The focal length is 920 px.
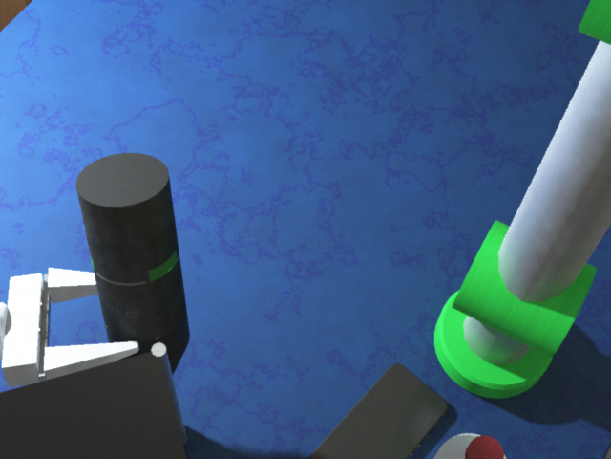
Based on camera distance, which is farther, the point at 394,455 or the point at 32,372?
the point at 394,455

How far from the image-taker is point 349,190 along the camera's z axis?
1.11 metres

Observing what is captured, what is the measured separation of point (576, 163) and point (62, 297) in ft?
1.58

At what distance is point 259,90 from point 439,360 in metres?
0.42

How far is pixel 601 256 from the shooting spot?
3.547 ft

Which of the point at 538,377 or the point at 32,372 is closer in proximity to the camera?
the point at 32,372

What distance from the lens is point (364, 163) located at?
113.1 centimetres

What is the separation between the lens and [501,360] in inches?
37.81

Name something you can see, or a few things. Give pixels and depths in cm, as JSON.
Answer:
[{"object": "bottle", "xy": [135, 251], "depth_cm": 75.6}]

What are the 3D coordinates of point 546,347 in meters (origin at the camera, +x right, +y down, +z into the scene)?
(0.225, 0.110, 0.863)

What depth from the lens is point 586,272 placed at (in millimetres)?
858

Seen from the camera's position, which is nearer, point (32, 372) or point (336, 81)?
point (32, 372)

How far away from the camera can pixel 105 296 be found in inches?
31.43

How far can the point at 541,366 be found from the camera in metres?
0.97

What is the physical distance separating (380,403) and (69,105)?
537 mm

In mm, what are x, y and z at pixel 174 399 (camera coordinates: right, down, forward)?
(-119, 153, 831)

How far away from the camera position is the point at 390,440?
0.95 meters

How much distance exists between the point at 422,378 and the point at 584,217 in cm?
32.4
